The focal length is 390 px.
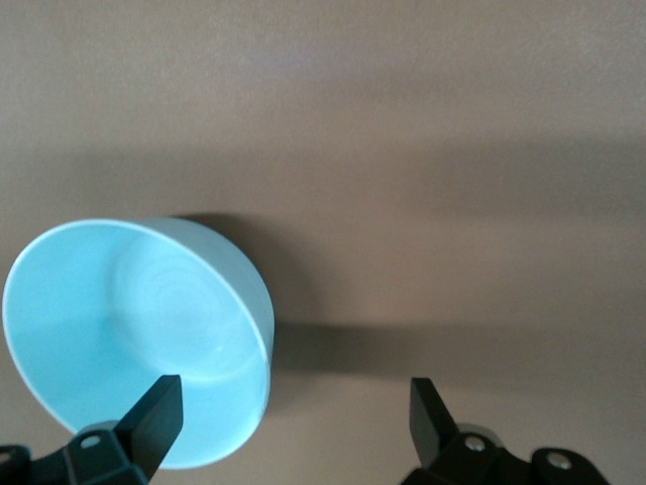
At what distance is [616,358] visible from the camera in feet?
0.564

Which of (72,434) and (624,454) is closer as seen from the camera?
(624,454)

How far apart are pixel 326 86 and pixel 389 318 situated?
10.6 cm

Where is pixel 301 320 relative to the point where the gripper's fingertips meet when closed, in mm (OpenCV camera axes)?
(-1, -22, 28)

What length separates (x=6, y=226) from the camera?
204 mm

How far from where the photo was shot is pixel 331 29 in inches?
5.81

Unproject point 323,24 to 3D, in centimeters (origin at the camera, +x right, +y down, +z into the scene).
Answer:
(-0.1, -8.3, 14.7)

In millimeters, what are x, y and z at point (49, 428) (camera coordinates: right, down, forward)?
(-180, 120, 252)

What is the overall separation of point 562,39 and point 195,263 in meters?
0.176

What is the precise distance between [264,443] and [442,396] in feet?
0.346

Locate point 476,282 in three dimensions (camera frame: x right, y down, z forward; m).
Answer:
(0.066, 0.017, 0.171)

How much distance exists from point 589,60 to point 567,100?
14mm

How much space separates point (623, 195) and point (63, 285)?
24.1cm

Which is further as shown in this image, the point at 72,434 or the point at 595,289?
the point at 72,434

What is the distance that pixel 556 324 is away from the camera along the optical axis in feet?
0.563

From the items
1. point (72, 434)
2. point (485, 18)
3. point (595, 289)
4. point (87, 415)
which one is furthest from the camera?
point (72, 434)

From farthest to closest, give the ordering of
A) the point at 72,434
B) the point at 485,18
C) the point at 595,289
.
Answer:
the point at 72,434 > the point at 595,289 > the point at 485,18

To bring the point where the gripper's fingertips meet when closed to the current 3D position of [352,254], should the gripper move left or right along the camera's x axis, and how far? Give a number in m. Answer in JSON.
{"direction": "right", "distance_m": 0.023}

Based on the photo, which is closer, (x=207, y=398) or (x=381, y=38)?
(x=381, y=38)

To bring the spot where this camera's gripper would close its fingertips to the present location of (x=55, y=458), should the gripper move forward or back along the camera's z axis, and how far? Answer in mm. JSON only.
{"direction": "back", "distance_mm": 61}

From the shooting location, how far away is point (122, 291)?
201 millimetres

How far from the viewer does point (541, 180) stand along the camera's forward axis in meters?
0.153

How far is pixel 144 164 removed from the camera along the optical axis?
0.178m

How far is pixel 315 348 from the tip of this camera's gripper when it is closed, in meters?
0.034

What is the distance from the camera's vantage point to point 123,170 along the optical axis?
18.1cm

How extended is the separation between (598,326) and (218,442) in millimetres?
177

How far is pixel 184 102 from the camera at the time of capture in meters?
0.166
